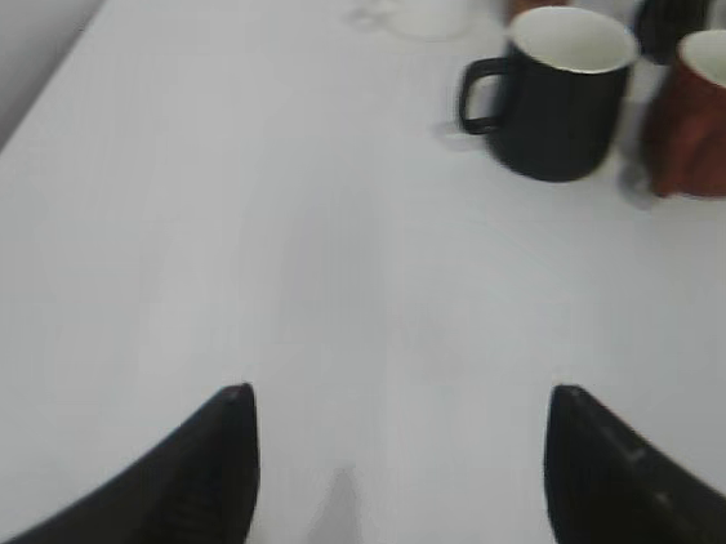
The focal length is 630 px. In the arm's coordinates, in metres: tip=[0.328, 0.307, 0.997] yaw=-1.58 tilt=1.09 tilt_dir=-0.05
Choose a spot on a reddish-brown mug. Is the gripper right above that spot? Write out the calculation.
Reddish-brown mug: at (717, 124)
Where the gripper would land: below the picture
Gap right in the picture ≈ 0.206 m
Gap up in the picture ≈ 0.269 m
Picture right, in the arm's axes = (cos(yaw), sin(yaw)) = (cos(-1.58), sin(-1.58)) = (-0.009, -1.000)
Picture up, in the arm's axes = (-sin(yaw), cos(yaw)) = (1.000, -0.009)
Move = gap right · picture right + gap up · picture up = 0.206 · (-0.009, -1.000) + 0.269 · (1.000, -0.009) = (0.267, -0.208) m
Goal = tip + move = (0.328, 0.307) + (0.267, -0.208) = (0.595, 0.099) m
Distance to move = √(0.267² + (-0.208)²) = 0.338 m
Lined up (within 0.02 m)? 0.338 ≥ 0.02, so no
